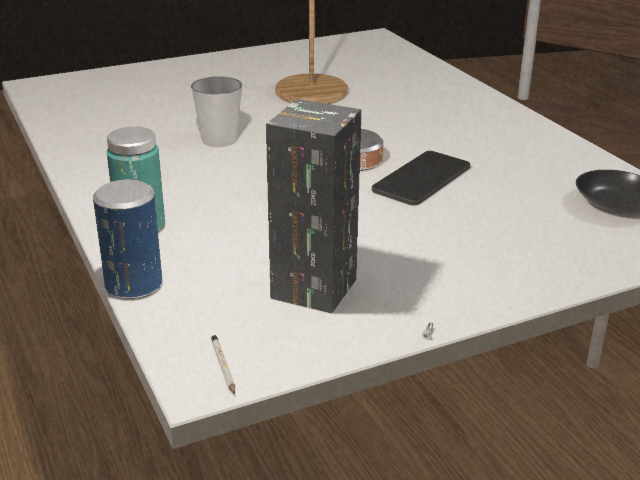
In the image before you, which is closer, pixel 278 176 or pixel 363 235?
pixel 278 176

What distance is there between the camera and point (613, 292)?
1033 millimetres

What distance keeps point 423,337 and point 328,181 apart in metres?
0.196

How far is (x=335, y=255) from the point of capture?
961 mm

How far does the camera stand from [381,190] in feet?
4.055

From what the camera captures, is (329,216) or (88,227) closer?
(329,216)

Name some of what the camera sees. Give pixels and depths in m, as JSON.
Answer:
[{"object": "phone", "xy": [421, 177], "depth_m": 1.271}, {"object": "box", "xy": [313, 203], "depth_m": 0.932}]

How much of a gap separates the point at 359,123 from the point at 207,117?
1.499ft

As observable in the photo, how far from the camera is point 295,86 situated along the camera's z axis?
1.568 metres

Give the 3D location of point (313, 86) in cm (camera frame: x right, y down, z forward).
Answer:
(-1.1, -26.9, 156.9)

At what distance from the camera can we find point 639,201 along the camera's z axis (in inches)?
47.99

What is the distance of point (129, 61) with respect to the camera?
369.2 cm

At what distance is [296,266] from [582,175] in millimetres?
486

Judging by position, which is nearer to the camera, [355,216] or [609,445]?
[355,216]

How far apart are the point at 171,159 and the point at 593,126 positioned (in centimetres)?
121.9

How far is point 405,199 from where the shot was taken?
3.987 feet

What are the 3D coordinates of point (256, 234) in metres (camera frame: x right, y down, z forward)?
(-0.081, -0.007, 1.144)

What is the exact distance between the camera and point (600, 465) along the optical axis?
5.966 feet
